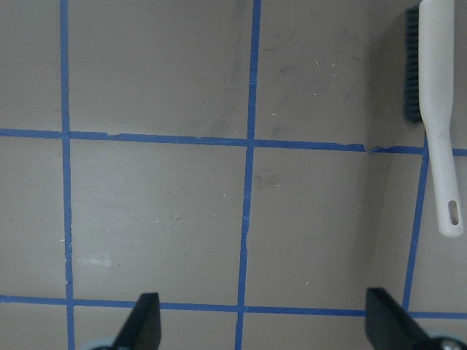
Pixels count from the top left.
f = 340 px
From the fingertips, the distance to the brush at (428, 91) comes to 0.350 m.
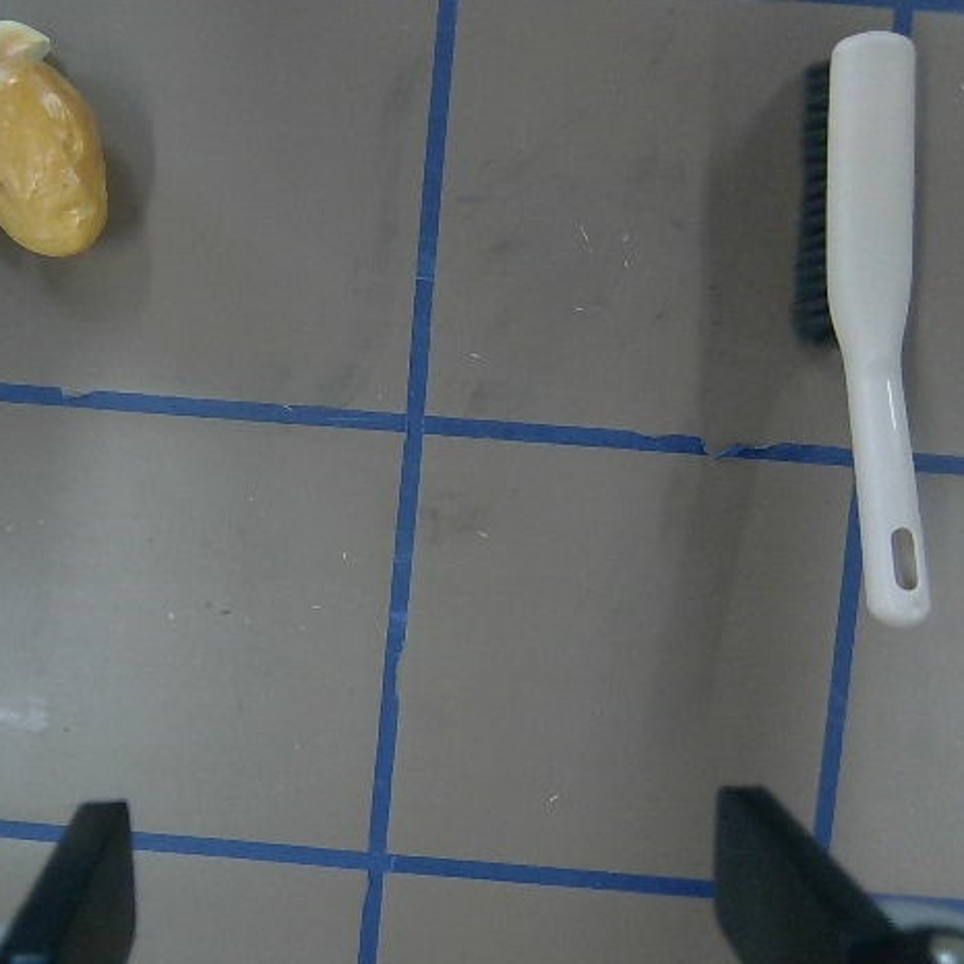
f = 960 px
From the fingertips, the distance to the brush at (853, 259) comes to 0.397 m.
